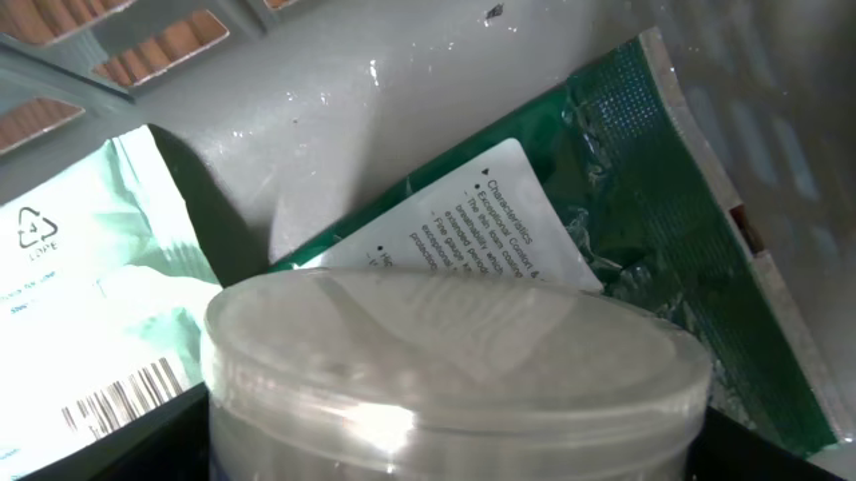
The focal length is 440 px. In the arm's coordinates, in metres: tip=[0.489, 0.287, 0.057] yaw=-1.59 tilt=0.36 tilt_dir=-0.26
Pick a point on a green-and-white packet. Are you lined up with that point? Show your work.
Green-and-white packet: pixel (109, 281)
Spot straight below the gripper: (419, 352)
Offset right in the image ≈ -0.071 m
Offset up in the image ≈ 0.024 m
Image right, in the arm's axes = (cos(yaw), sin(yaw)) = (cos(-1.59), sin(-1.59)) = (-0.019, -1.000)
Image up, in the arm's axes = (-sin(yaw), cos(yaw)) = (1.000, -0.019)
Move = offset right · image right + offset up · image up = -0.071 · (-0.019, -1.000) + 0.024 · (1.000, -0.019) = (0.025, 0.071) m
Target = tip + move = (0.489, 0.287) + (0.025, 0.071) = (0.514, 0.358) m
Length of the move = √(0.025² + 0.071²) = 0.075 m
Lined up (within 0.02 m)? 0.075 ≥ 0.02, so no
